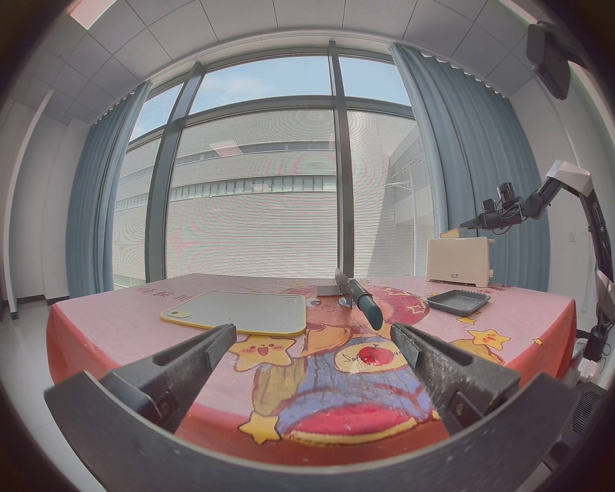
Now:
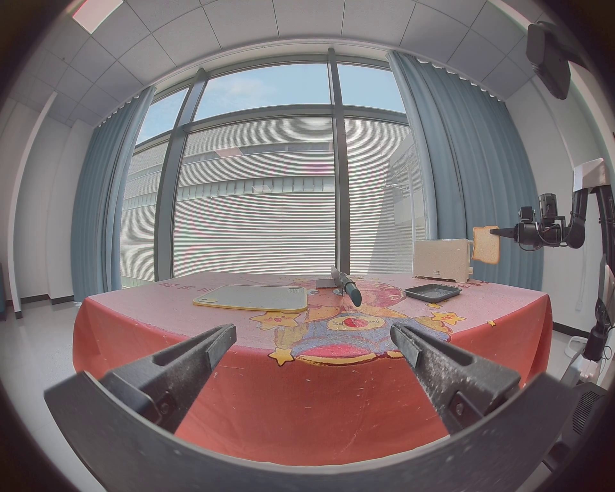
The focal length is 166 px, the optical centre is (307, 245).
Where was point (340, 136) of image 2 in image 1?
[342, 130]
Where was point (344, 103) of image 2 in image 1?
[346, 94]
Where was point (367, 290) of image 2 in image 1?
[380, 299]
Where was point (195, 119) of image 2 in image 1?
[190, 113]
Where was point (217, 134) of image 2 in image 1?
[212, 128]
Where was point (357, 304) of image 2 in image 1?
[377, 325]
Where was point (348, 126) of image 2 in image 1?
[351, 120]
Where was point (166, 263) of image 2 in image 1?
[157, 264]
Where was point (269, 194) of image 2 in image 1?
[268, 193]
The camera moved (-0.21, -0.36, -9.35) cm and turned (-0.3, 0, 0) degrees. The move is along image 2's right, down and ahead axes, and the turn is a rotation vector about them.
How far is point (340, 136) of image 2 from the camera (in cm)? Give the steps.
Same point in image 1: (342, 130)
Lens distortion: too large to triangulate
Depth by eye ~ 103.4 cm
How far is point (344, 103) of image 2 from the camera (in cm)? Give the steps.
Same point in image 1: (346, 94)
Lens distortion: too large to triangulate
Depth by eye ~ 107.0 cm
